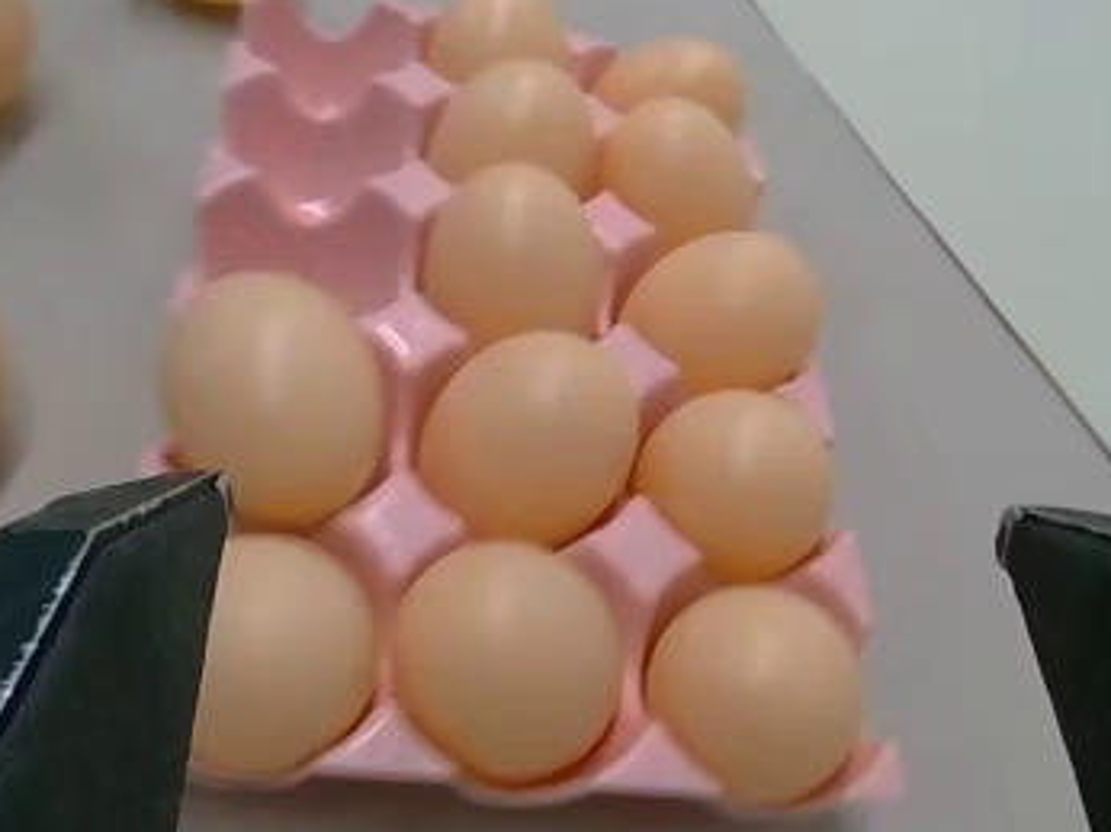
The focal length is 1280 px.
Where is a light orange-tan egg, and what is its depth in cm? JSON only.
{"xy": [505, 637], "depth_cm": 20.4}
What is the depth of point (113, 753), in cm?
7.4
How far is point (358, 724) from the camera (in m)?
0.204
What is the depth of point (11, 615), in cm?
6.7
